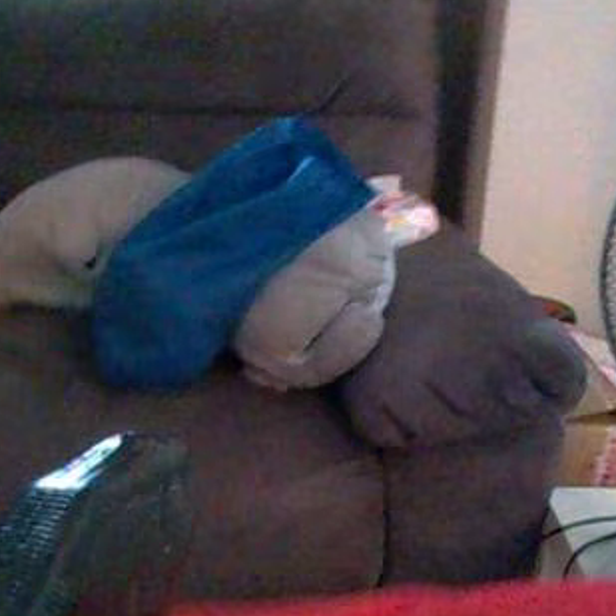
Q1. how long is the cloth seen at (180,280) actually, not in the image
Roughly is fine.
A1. 38 cm

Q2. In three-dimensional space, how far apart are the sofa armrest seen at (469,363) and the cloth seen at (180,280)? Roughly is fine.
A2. 33 cm

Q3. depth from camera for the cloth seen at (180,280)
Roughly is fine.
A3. 88 cm

